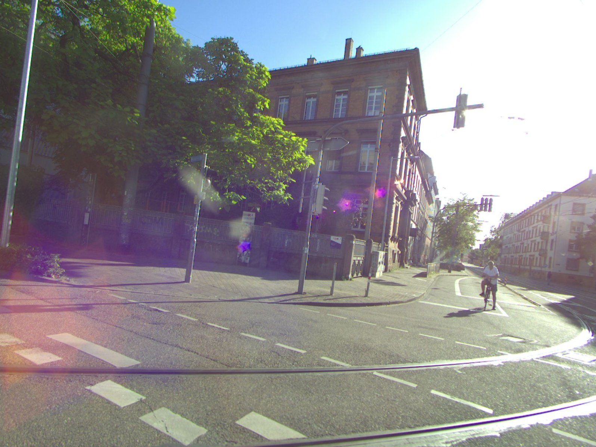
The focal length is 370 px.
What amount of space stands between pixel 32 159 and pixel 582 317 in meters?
39.6

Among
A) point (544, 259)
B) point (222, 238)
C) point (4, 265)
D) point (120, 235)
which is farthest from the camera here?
point (544, 259)

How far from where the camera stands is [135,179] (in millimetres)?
13530

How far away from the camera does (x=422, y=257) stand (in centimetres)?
6544

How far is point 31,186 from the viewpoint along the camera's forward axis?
15.7 metres

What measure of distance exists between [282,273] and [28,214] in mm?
11481

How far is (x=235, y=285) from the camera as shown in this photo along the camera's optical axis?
10540 millimetres

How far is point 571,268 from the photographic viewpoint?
66.3 metres

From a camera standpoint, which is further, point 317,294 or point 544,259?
point 544,259

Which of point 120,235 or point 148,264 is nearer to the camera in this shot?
point 148,264

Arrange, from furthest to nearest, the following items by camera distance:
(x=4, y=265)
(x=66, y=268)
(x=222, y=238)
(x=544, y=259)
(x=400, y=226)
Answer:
(x=544, y=259) > (x=400, y=226) > (x=222, y=238) > (x=66, y=268) > (x=4, y=265)

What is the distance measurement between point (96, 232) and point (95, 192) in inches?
115

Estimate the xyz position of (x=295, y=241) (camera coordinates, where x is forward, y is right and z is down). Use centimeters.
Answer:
(1584, -13, 77)

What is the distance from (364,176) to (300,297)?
1921 cm

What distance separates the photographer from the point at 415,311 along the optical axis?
1140 centimetres

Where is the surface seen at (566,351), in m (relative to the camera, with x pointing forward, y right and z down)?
(7.78, 5.55, 2.55)

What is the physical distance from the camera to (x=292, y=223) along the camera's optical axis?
31.1 meters

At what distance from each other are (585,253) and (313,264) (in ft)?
215

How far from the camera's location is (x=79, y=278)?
8.65 meters

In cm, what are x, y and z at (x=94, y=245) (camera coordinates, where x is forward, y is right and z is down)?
(1394, -791, 82)

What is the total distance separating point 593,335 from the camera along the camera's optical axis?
10.5 m

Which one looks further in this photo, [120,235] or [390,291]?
[390,291]

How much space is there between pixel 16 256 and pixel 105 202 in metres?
8.57
